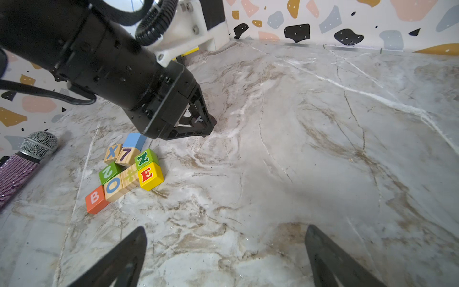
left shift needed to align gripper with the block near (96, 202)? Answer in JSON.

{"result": true}

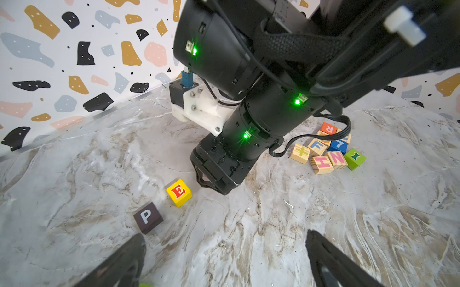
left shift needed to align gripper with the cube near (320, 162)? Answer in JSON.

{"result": false}

